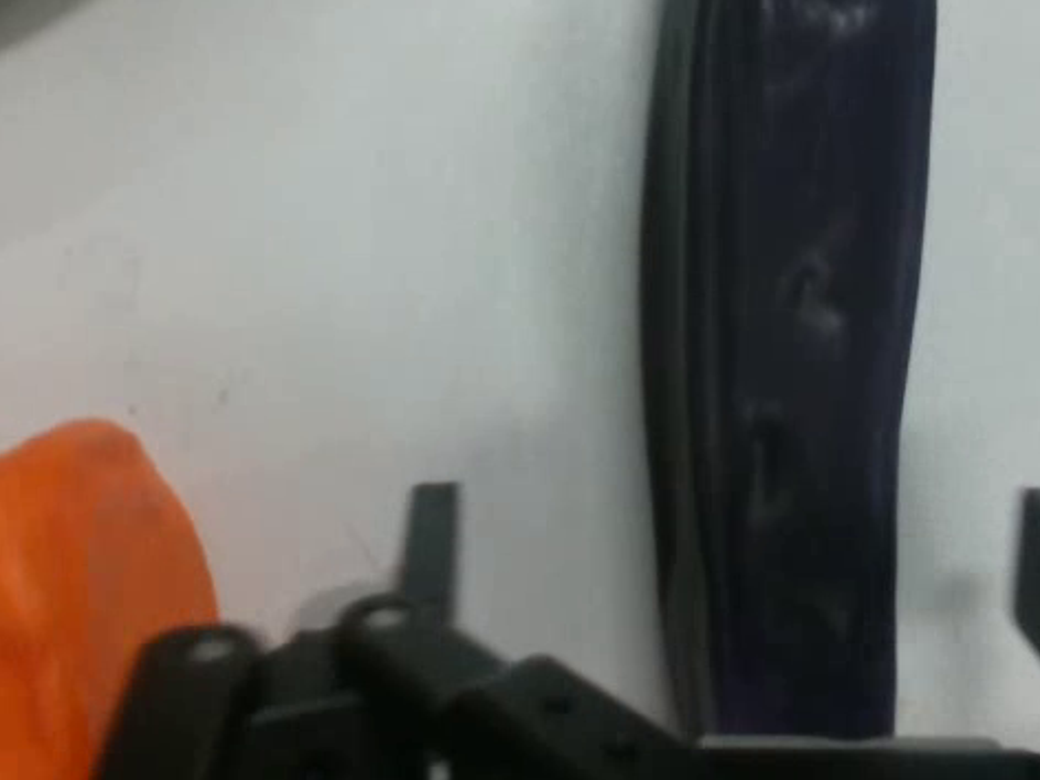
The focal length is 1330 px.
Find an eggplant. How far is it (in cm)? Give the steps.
Pixel: (789, 245)
Edge pixels: (642, 241), (919, 257)
Span in the image = √((919 - 642)² + (257 - 241)²) = 277 px
Physical span ≈ 4.3 cm
Distance from the camera = focal length × physical span / span in the image = 1330 × 4.3 / 277 = 20.6 cm
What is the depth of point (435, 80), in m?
0.23
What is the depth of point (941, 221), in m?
0.23
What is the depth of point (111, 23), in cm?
22.8
